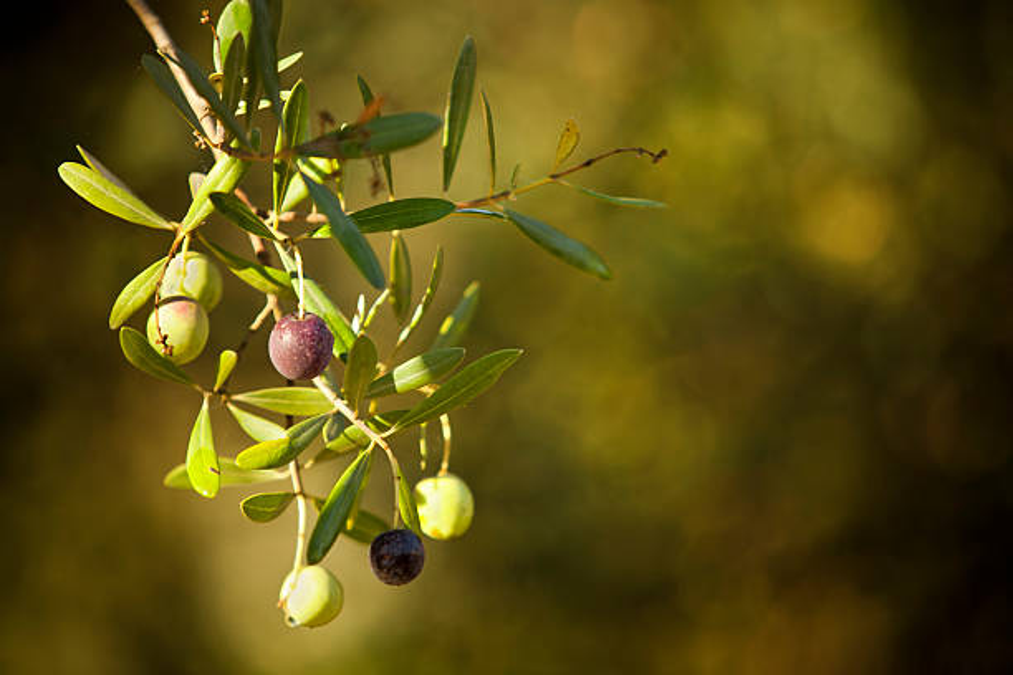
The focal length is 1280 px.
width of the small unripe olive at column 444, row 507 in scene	1.8 centimetres
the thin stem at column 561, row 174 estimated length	6.3 centimetres
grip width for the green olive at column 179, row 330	1.8 centimetres
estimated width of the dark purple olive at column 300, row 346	1.9 centimetres
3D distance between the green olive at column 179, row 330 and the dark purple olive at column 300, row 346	4.7 centimetres
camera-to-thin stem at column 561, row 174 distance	37.5 centimetres
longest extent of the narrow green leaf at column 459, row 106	4.5 centimetres
